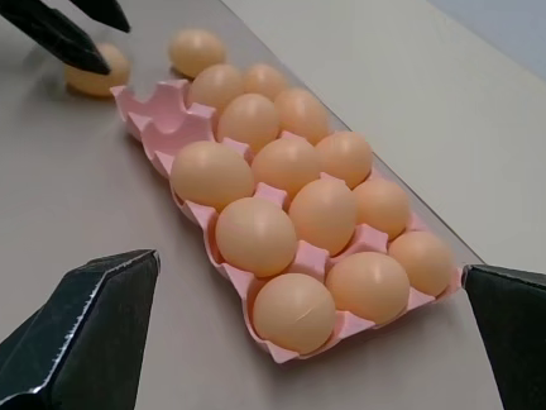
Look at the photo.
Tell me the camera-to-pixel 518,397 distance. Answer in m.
0.079 m
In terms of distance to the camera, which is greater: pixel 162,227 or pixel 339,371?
Pixel 162,227
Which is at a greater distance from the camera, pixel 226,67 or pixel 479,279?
Pixel 226,67
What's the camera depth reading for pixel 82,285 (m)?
0.071 m
